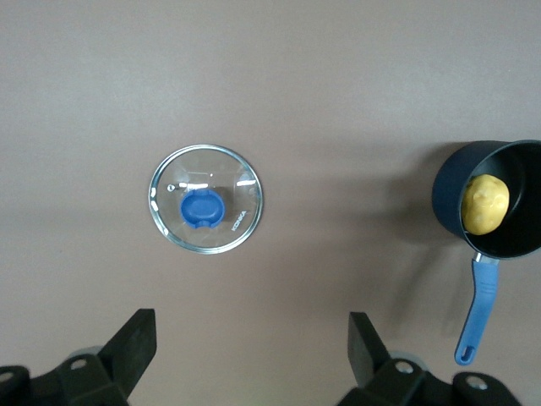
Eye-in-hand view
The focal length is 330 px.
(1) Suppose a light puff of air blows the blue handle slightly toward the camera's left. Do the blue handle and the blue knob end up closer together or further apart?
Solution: Closer together
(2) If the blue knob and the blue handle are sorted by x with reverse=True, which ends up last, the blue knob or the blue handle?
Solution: The blue knob
